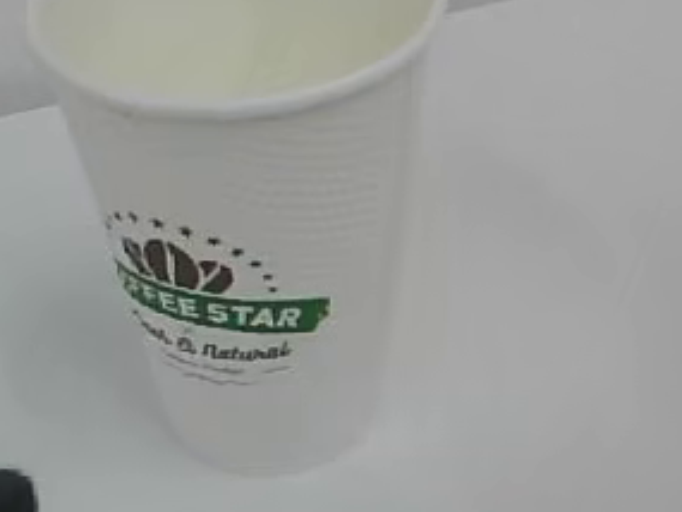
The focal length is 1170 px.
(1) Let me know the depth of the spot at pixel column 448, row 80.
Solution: about 44.3 cm
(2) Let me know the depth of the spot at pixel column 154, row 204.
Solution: about 23.0 cm
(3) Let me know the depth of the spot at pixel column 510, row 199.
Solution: about 38.1 cm
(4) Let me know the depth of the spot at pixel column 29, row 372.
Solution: about 32.3 cm
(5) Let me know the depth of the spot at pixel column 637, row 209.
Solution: about 37.4 cm
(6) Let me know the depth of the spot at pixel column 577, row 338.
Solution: about 32.6 cm
